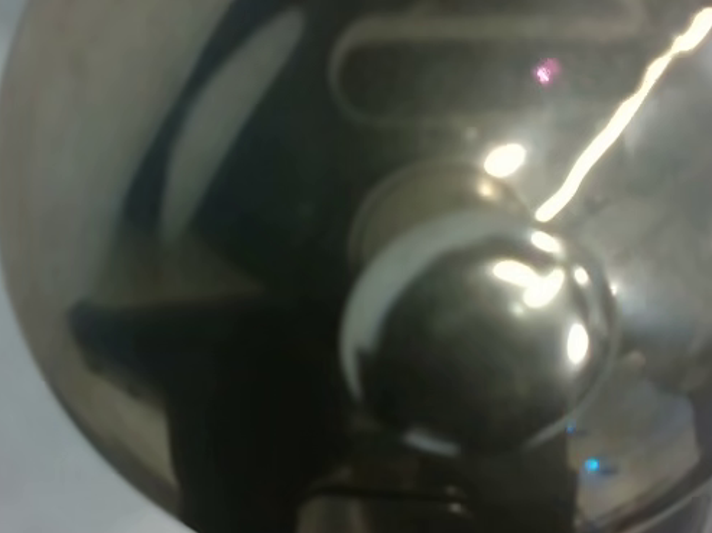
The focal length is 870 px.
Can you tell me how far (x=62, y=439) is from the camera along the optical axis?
0.226 m

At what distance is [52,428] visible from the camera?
0.739 feet

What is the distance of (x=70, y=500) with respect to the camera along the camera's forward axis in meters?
0.227

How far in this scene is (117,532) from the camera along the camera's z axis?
0.228 m

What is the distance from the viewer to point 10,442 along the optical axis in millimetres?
226

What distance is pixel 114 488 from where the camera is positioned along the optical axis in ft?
0.745

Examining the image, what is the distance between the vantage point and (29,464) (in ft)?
0.742

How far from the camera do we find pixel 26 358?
22.3cm
